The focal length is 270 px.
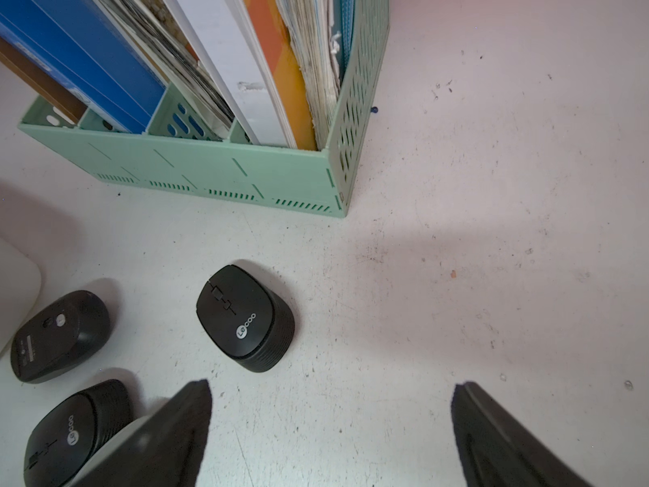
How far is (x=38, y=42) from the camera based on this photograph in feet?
0.68

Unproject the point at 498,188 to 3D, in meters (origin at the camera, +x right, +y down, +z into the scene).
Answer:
(0.161, -0.048, 0.244)

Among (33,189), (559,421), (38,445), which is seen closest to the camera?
(559,421)

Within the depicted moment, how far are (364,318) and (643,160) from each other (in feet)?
0.90

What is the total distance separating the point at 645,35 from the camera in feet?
0.87

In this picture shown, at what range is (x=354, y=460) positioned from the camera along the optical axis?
0.652ft

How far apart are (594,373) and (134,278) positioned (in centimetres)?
41.1

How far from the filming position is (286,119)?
0.17 m

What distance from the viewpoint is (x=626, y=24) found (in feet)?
0.90

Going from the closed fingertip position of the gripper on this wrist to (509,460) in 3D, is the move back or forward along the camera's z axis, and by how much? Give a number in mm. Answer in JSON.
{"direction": "back", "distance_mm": 30}

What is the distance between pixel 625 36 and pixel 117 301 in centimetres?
58.8

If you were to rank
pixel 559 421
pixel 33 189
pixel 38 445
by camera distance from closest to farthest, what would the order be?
1. pixel 559 421
2. pixel 38 445
3. pixel 33 189

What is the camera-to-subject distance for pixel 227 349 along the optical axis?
8.68 inches

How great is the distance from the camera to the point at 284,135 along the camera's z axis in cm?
18.6

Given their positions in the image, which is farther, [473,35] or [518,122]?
[473,35]

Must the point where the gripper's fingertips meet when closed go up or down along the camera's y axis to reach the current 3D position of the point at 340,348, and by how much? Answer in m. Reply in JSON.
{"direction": "down", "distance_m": 0.032}

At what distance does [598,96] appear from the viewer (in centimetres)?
25.3

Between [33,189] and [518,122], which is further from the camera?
[33,189]

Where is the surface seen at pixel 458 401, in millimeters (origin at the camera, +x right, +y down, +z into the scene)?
(47, 52, 93)

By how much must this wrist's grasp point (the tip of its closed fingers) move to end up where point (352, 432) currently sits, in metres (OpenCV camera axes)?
(0.016, 0.083, 0.110)

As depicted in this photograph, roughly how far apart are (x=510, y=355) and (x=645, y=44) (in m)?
0.33

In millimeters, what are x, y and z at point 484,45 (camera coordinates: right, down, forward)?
(185, -212, 305)

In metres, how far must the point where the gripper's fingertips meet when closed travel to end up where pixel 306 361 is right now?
0.14

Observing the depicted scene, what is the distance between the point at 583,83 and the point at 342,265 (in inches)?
11.65

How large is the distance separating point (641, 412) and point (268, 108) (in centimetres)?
31.7

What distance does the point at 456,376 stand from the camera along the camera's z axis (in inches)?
7.92

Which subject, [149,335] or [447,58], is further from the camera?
[447,58]
